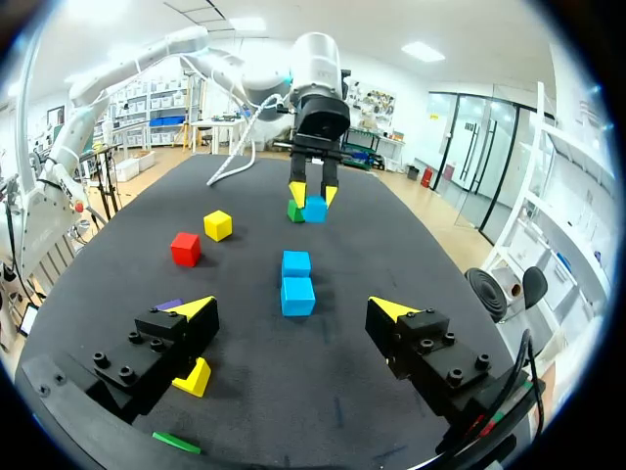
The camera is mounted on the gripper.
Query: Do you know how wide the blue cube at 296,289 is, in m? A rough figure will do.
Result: Approx. 0.03 m.
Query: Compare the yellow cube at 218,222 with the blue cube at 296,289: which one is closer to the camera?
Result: The blue cube.
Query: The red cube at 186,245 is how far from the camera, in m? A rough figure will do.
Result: Approx. 0.22 m.
